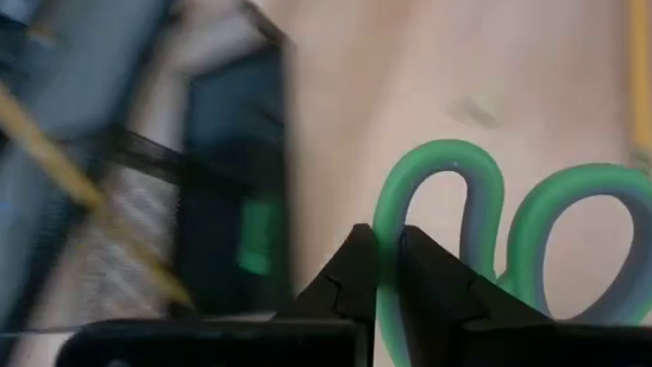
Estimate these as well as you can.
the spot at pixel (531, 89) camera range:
20 cm.
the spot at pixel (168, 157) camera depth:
26 cm.
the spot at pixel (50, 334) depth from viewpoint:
30 cm.
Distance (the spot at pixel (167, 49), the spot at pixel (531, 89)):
27 cm.
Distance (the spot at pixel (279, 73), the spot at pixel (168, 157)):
10 cm.
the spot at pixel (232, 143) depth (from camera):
28 cm.
